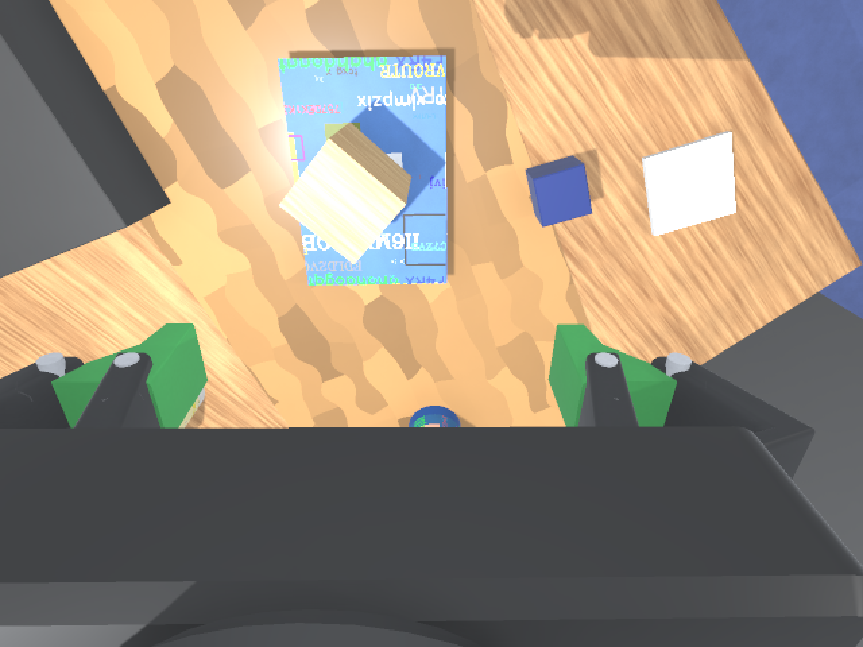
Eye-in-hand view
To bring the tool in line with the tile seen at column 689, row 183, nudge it right.
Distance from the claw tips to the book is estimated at 32 cm.
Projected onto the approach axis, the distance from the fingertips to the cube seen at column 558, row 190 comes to 30 cm.
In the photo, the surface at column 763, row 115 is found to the right of the gripper.
